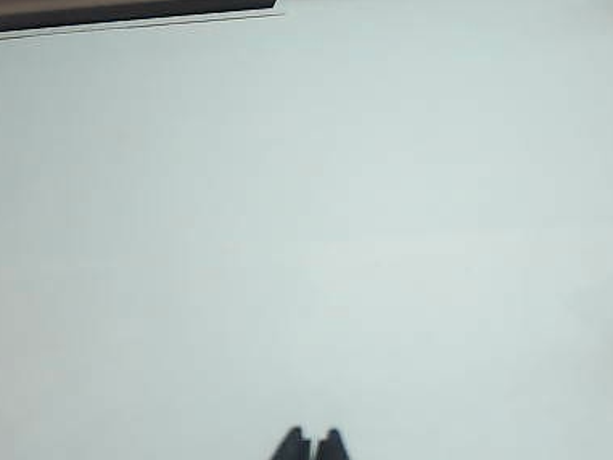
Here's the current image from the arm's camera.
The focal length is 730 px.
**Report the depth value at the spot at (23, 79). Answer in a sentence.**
The camera is 59.4 centimetres from the spot at (23, 79).

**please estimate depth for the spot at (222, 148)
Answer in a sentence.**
Its depth is about 45.4 centimetres.

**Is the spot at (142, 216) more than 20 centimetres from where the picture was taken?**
Yes

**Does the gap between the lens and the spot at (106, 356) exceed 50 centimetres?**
No

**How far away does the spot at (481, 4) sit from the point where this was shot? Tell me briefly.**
57.9 centimetres or so.

